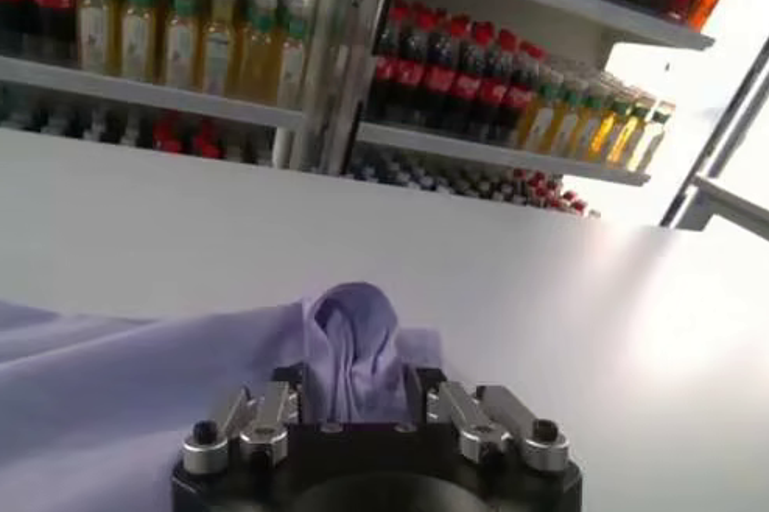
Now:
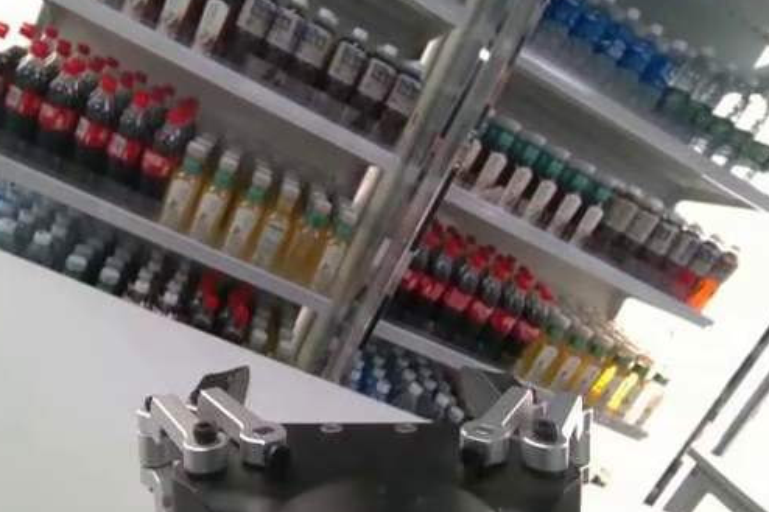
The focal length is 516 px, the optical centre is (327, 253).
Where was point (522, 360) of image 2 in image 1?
[517, 131]
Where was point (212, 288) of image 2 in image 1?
[170, 134]
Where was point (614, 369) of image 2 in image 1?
[612, 118]
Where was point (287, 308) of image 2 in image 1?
[258, 140]
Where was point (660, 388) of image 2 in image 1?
[660, 126]
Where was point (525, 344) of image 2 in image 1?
[519, 112]
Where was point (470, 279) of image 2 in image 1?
[450, 52]
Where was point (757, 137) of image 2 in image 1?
out of view
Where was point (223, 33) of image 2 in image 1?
out of view
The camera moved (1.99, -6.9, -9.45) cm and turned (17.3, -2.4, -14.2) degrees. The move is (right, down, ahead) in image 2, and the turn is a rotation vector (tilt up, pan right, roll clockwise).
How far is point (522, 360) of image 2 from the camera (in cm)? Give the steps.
Same point in image 1: (517, 131)
Lens distortion: small
Without the rotation = (517, 131) rotated by (-17.3, 2.4, 14.2) degrees = (545, 340)
Shift in x = 545 - 522 = 23 px
Pixels from centre = 545 - 327 = 218 px
Depth = (focal length * move right - pixels from centre * move ahead) / shift = (516 * 1.99 - 218 * (-9.45)) / 23 = (1026.84 - (-2060.1)) / 23 = 3086.94 / 23 = 134.2 cm
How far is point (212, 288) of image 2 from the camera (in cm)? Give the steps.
Same point in image 1: (170, 134)
Lens distortion: small
Without the rotation = (170, 134) rotated by (-17.3, 2.4, 14.2) degrees = (212, 260)
Shift in y = 260 - 288 = -28 px
Pixels from centre = 260 - 253 = 7 px
Depth = (focal length * move down - pixels from centre * move ahead) / shift = (516 * (-6.9) - 7 * (-9.45)) / (-28) = (-3560.4 - (-66.15)) / (-28) = -3494.25 / (-28) = 124.8 cm
